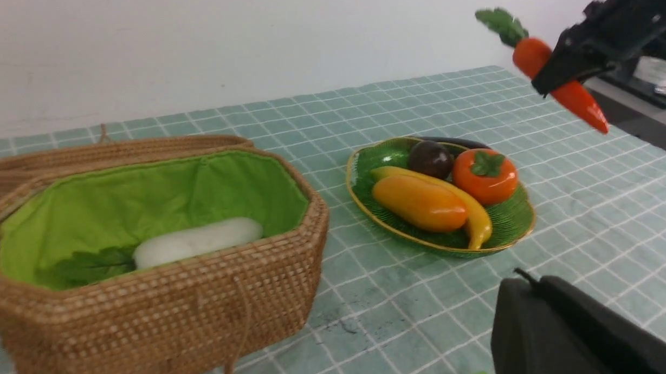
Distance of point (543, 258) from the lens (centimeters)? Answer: Around 63.2 cm.
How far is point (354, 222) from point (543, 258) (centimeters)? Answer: Around 25.0 cm.
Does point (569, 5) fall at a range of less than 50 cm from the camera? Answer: Nope.
